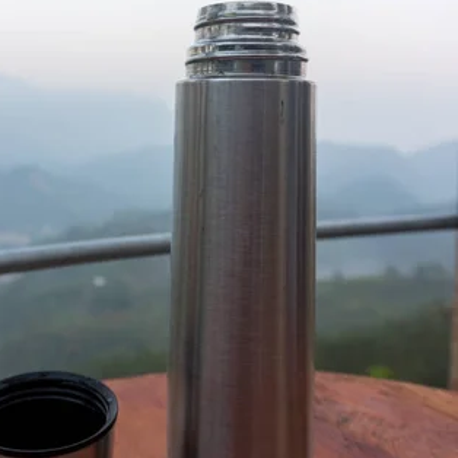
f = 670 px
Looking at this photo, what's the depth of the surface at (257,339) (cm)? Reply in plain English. Its depth is about 28.6 cm.
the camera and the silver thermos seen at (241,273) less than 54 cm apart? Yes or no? Yes.
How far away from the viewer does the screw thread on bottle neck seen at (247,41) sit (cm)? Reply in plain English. About 28.9 cm from the camera.
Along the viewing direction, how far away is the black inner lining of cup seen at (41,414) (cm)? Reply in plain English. Somewhere near 31.4 cm.
